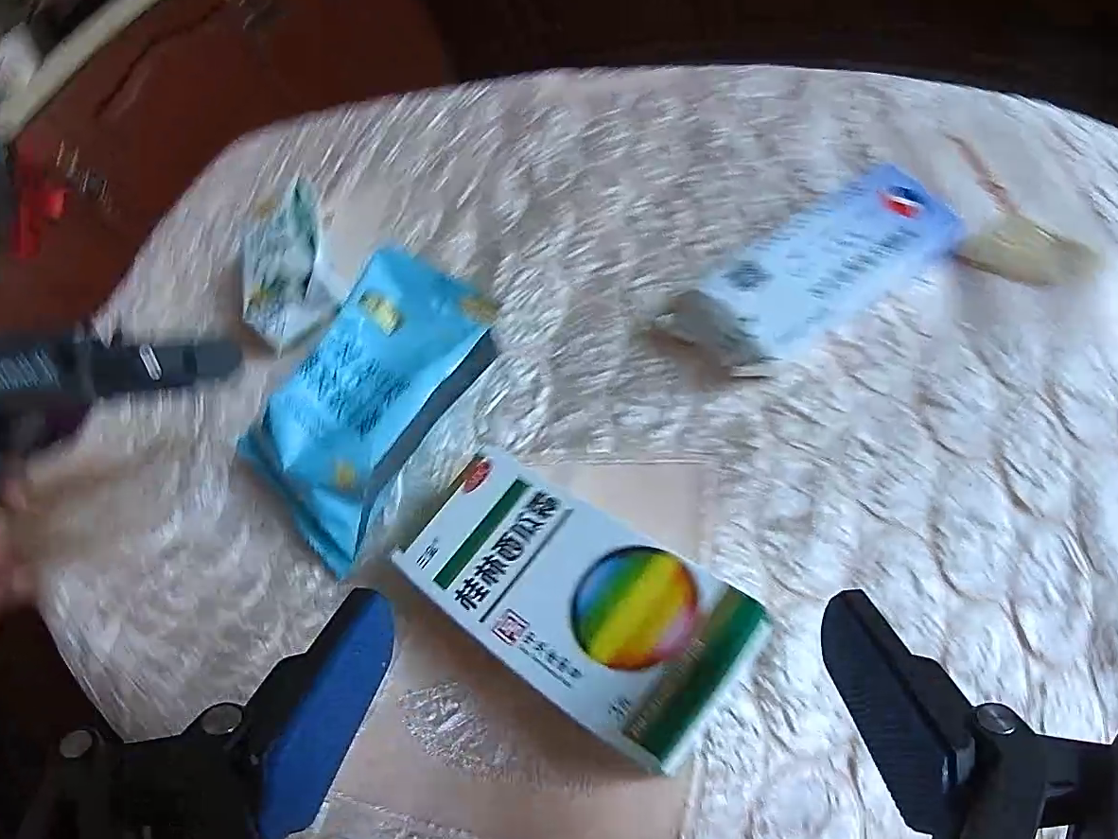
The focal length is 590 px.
**Question:** How far should the jaws open to grab the green-and-white box located at [617, 628]?
**Answer:** 53 mm

